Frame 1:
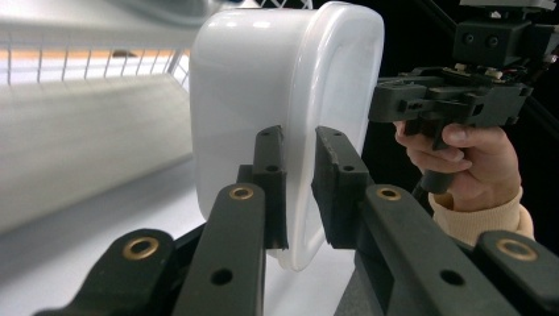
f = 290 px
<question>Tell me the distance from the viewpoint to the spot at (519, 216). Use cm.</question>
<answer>The spot at (519, 216) sits about 28.6 cm away.</answer>
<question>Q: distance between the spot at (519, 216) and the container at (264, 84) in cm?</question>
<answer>About 31.0 cm apart.</answer>
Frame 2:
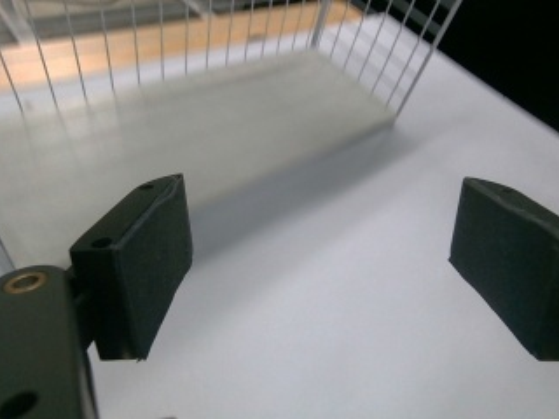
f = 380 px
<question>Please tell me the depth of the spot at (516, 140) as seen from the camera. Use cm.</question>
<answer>Roughly 49.0 cm.</answer>
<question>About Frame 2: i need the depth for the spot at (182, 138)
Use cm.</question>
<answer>34.0 cm.</answer>
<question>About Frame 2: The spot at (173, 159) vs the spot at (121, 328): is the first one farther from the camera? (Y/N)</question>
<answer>Y</answer>
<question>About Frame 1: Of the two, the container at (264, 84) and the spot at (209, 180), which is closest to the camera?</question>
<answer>The container at (264, 84).</answer>
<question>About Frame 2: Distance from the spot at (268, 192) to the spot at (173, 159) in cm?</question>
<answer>It comes to 8.5 cm.</answer>
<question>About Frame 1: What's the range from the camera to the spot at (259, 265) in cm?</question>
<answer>About 5.3 cm from the camera.</answer>
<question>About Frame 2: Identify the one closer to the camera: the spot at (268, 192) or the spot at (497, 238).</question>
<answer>The spot at (497, 238), I think.</answer>
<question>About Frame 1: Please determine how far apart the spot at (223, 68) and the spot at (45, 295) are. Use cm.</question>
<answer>I'd say 24.0 cm.</answer>
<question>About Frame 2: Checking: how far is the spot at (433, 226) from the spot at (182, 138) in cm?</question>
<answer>Roughly 24.9 cm in a straight line.</answer>
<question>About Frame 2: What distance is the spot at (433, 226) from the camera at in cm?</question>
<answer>The spot at (433, 226) sits about 36.1 cm away.</answer>
